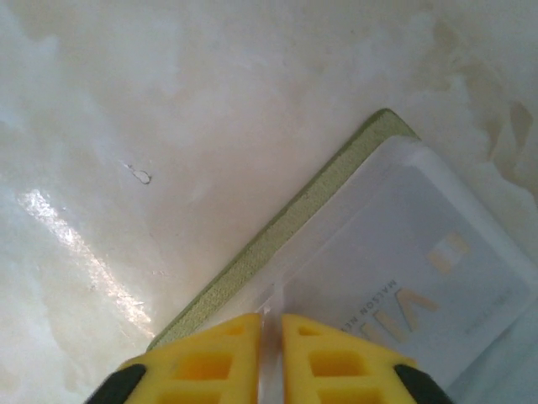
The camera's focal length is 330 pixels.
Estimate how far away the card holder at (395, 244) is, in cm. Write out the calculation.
Actual size ≈ 6.4 cm
Opposite edges: (305, 225), (457, 375)
Size in pixels = √((457 − 305)² + (375 − 225)²) = 214 px
Distance = focal length × actual size ÷ size in pixels = 330 × 6.4 ÷ 214 = 9.9 cm
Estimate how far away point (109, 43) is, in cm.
9.4
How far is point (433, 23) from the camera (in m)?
0.102
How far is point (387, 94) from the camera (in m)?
0.102
